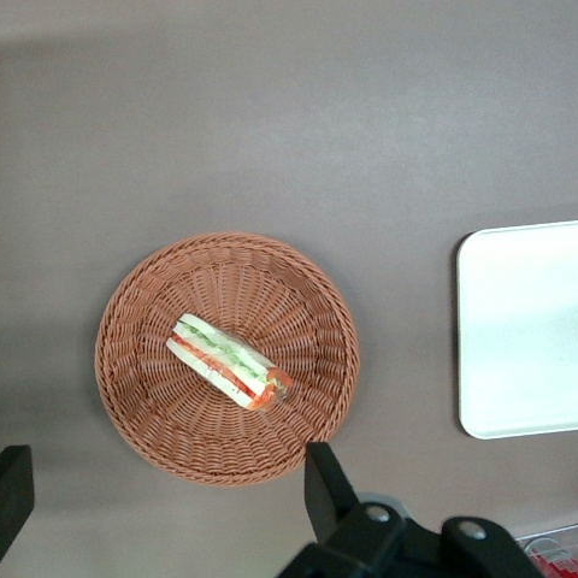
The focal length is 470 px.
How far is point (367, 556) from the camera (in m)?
0.089
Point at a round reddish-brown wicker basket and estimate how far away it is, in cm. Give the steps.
Pixel: (247, 283)
Opposite edges: (135, 450), (317, 268)
Span in pixels = √((317 - 135)² + (450 - 268)²) = 257 px
Actual span ≈ 28.9 cm
Depth = focal length × actual span / span in pixels = 470 × 28.9 / 257 = 52.9 cm
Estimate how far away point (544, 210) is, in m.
0.555
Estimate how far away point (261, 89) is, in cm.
52.7
